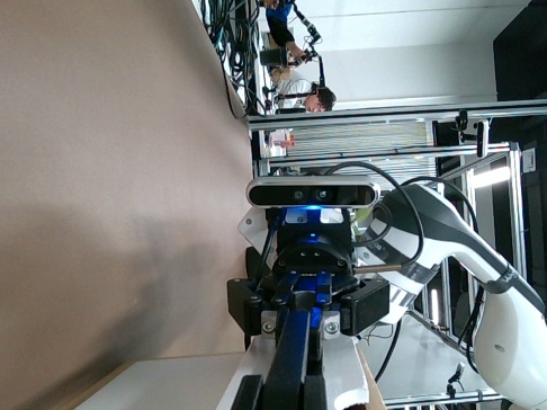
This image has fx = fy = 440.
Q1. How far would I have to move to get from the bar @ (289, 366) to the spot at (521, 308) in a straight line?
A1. 0.471 meters

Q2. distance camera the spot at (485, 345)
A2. 0.533 meters

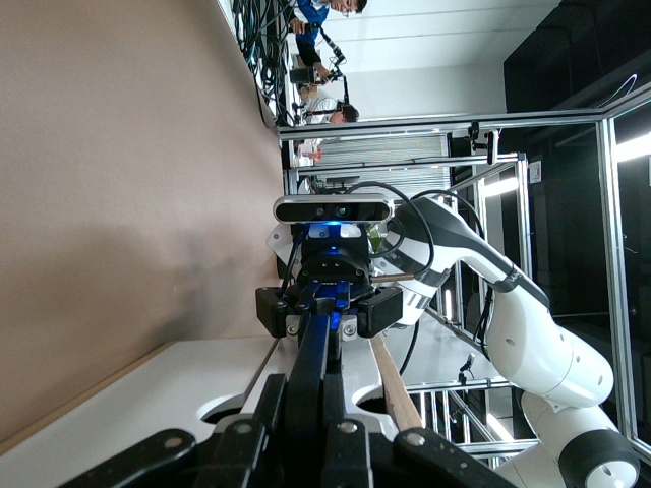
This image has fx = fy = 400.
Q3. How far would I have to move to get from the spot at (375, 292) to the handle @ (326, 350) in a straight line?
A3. 0.172 meters

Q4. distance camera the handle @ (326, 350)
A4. 0.184 meters

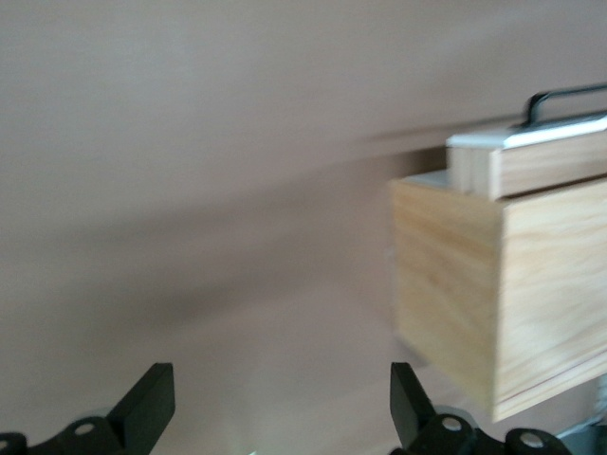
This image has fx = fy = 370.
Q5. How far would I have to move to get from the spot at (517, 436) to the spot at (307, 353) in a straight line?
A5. 0.452 meters

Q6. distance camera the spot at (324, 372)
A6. 0.550 meters

